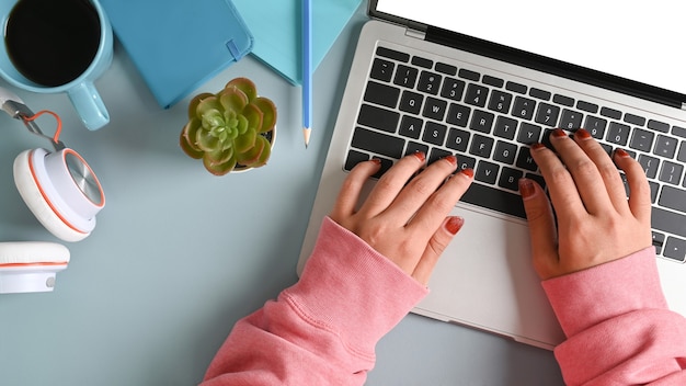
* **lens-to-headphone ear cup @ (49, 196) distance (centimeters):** 62.2
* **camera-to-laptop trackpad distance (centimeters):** 67.7
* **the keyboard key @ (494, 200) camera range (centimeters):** 67.8
